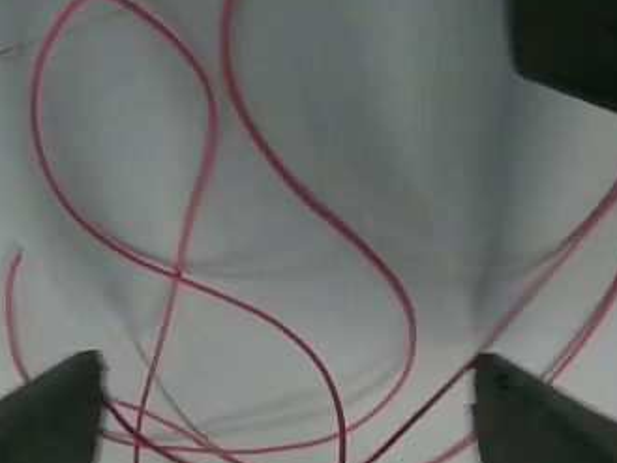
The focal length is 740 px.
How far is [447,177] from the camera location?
0.137 metres

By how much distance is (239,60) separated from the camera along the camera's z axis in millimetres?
127

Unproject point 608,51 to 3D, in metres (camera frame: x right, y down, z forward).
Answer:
(0.033, -0.020, 0.083)

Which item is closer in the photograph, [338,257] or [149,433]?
[338,257]

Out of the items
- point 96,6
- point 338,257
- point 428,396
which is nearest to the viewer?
point 96,6

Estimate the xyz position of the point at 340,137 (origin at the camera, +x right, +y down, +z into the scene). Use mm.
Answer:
(6, -17, 134)

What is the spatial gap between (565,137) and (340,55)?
0.138 ft

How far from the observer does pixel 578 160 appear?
0.133 metres

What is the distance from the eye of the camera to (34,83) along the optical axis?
0.435 feet

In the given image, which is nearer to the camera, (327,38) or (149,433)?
(327,38)

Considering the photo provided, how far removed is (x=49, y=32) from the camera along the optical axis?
12.7 centimetres

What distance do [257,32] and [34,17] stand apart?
0.125ft

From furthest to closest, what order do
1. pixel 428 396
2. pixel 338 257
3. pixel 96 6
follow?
1. pixel 428 396
2. pixel 338 257
3. pixel 96 6

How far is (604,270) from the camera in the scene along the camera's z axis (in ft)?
0.480

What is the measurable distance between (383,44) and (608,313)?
0.075 metres

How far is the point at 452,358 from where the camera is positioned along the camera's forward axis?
163 mm

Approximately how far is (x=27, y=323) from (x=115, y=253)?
0.108ft

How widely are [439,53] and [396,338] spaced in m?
0.065

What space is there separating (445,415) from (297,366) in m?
0.038

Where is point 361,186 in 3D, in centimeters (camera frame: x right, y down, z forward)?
(1.0, -0.8, 13.9)

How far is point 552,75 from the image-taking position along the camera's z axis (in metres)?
0.091

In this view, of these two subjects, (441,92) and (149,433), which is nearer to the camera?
(441,92)

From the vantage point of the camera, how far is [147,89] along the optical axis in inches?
5.18
